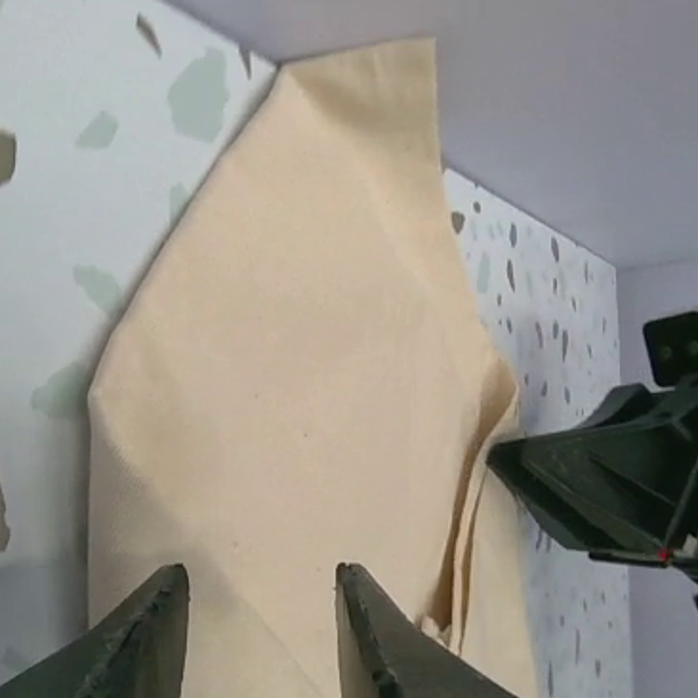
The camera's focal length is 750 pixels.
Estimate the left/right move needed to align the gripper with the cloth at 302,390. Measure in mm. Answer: 8 millimetres to the right.
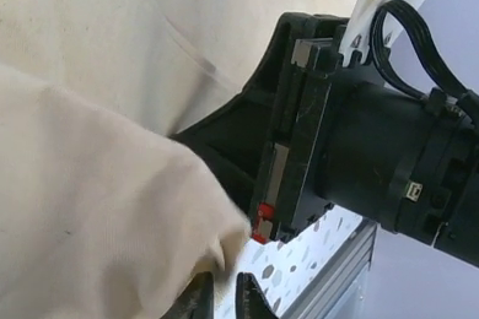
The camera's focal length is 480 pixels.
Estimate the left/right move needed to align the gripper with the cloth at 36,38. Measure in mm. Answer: 79 millimetres to the left.
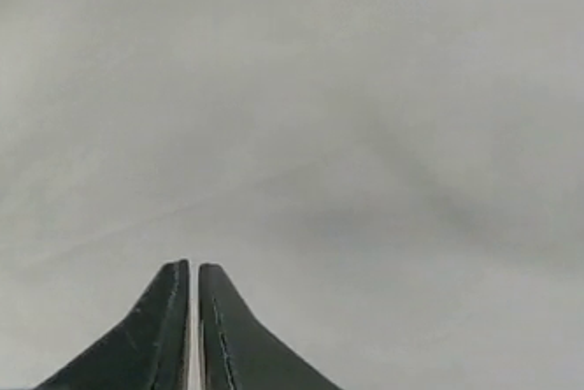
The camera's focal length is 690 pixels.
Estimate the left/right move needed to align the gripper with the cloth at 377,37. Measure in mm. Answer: 43 millimetres to the right.
